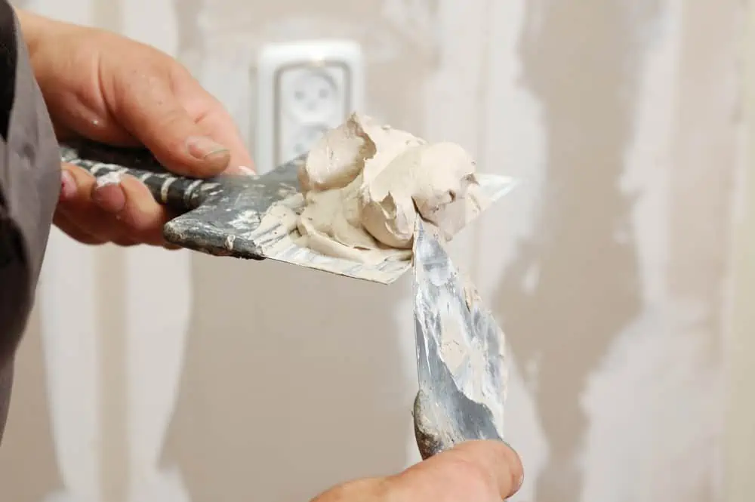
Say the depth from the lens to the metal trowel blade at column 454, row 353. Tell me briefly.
Roughly 52.5 cm.
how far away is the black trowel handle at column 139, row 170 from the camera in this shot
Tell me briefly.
Approximately 62.4 cm.
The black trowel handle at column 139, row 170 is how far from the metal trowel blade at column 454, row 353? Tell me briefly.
Around 20.9 cm, point to point.
